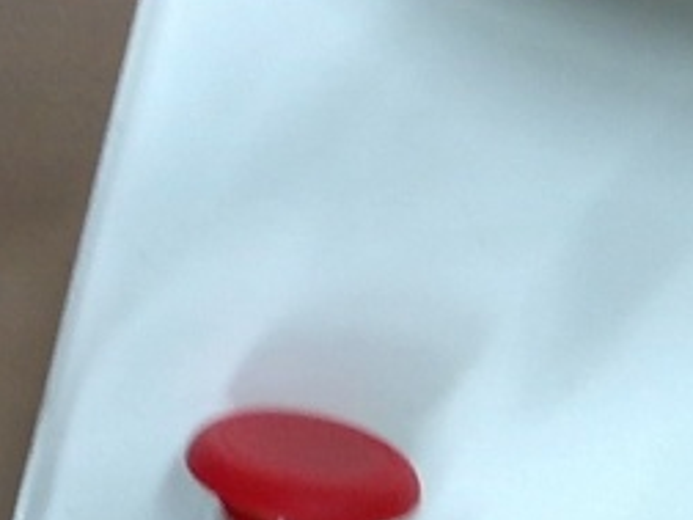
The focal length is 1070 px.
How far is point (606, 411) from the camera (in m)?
0.216
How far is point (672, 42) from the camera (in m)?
0.205
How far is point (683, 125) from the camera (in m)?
0.210
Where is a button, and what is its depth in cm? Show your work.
Pixel: (301, 480)
Edges: (189, 450), (416, 507)
Span in the image = √((416 - 189)² + (507 - 450)²) = 234 px
True span ≈ 3.8 cm
Depth = focal length × true span / span in the image = 1070 × 3.8 / 234 = 17.4 cm
